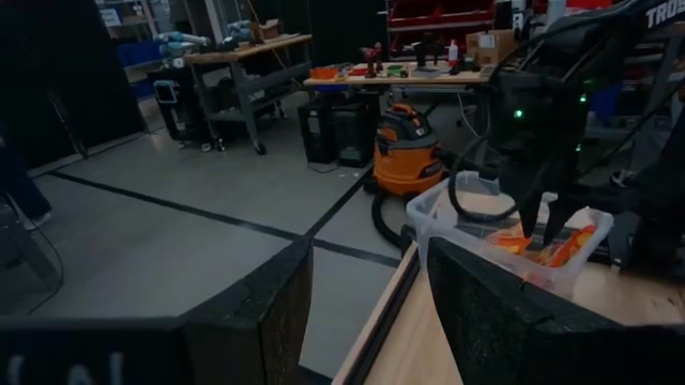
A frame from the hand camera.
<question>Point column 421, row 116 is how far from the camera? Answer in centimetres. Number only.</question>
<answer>238</answer>
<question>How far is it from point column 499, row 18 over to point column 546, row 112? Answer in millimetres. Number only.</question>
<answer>3560</answer>
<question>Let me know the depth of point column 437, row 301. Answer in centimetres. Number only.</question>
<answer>10</answer>
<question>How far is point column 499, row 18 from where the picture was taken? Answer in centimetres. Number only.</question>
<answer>329</answer>
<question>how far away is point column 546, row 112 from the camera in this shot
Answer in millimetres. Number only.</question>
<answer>375</answer>
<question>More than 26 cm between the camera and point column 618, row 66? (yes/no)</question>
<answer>yes</answer>
